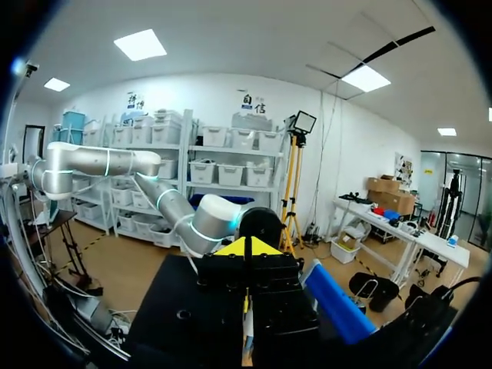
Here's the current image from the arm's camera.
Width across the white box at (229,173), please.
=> 252 millimetres
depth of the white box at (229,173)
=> 1744 millimetres
